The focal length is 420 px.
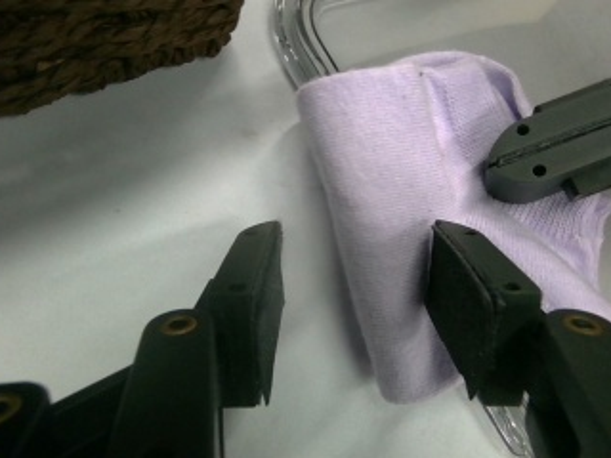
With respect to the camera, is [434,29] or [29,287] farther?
[434,29]

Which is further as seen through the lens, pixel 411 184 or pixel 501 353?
pixel 411 184

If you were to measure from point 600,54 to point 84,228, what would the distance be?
248mm

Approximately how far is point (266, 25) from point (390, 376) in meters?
0.11

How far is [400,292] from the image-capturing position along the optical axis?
0.09 meters

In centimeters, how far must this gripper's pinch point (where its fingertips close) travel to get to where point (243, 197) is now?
3.4

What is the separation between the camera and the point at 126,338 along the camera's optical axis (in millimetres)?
94

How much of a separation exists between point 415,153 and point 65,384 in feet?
0.29

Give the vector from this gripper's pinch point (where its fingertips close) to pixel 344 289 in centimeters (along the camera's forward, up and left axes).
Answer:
(0.4, -1.0, 0.2)

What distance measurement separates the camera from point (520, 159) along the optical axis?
3.83 inches

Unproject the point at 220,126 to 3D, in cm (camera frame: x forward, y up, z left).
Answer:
(11.7, 2.9, 2.4)

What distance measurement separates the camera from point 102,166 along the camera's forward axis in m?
0.10

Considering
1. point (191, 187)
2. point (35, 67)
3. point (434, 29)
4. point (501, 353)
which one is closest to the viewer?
point (501, 353)

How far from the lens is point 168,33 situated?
10.0cm

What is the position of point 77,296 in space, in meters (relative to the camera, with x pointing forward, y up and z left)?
(0.093, -0.015, 0.051)

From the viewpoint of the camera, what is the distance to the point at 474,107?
10.8cm

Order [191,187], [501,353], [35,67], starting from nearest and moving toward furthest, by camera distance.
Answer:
[501,353], [35,67], [191,187]

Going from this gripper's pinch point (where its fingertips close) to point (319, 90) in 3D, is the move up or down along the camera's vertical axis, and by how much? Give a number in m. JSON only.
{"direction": "up", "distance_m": 0.037}

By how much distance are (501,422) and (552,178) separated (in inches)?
2.91

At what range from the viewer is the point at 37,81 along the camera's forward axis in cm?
8.9

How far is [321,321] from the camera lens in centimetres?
11.2

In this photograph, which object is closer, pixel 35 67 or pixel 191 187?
pixel 35 67

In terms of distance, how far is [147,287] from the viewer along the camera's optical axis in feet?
0.32

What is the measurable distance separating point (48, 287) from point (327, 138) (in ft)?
0.23

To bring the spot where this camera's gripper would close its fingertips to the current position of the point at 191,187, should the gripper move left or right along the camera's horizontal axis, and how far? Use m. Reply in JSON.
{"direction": "left", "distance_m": 0.043}

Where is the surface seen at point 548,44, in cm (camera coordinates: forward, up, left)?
(19.2, 8.7, -11.5)
